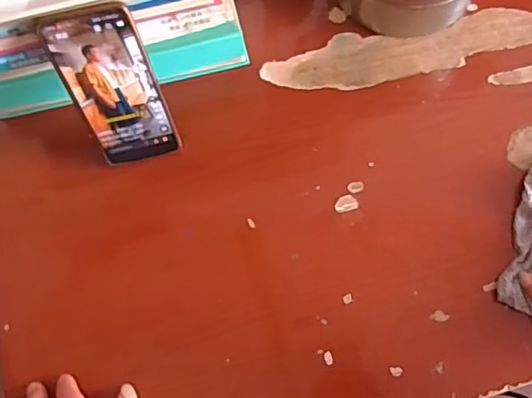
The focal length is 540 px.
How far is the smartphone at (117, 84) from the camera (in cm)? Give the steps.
Opposite edges: (76, 8), (150, 157)
Actual span across the line of sight ≈ 15.6 cm
Span in pixels = √((150 - 76)² + (157 - 8)²) = 166 px
Distance from the camera = focal length · actual span / span in pixels = 540 · 15.6 / 166 = 50.7 cm
